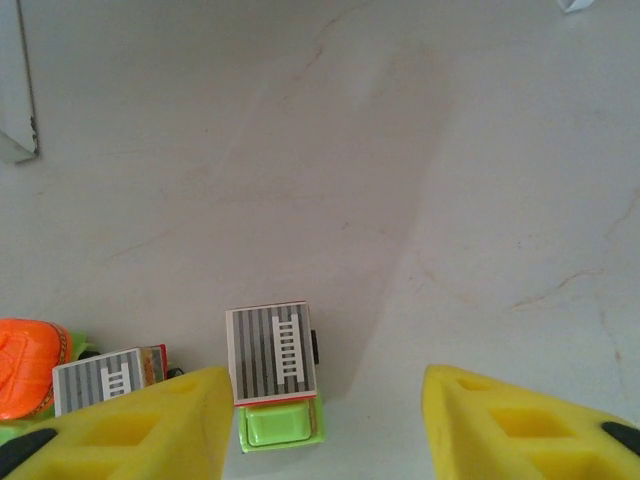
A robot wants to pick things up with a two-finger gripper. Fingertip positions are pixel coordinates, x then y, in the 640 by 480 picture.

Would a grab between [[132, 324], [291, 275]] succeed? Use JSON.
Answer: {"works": false, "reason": "slips"}

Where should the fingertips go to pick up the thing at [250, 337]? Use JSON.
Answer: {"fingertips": [[214, 388], [346, 364]]}

